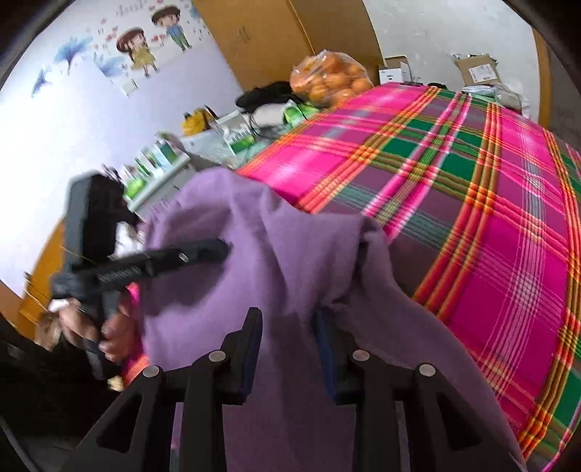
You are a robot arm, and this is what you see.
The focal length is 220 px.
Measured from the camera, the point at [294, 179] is 246 millimetres away.
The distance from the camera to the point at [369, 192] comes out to 192 millimetres.
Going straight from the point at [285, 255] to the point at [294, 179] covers 124 millimetres.
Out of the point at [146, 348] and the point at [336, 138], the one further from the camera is the point at [336, 138].
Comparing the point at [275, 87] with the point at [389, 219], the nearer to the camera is the point at [389, 219].
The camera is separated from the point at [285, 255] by 158 millimetres.
